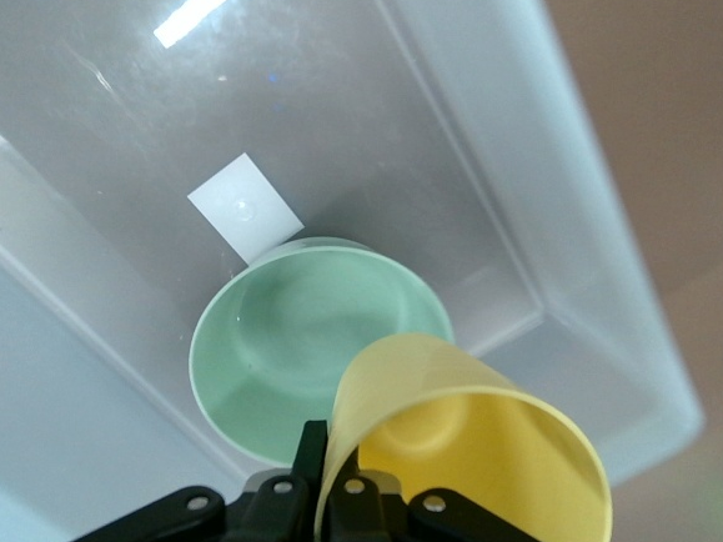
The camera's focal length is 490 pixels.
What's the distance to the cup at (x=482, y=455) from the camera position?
18.1 cm.
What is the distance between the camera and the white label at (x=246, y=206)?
23.4 cm.
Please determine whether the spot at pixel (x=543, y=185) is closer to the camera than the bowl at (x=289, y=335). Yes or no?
Yes.
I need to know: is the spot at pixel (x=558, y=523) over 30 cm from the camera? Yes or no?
No.
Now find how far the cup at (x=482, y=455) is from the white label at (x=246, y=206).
15.2 cm.
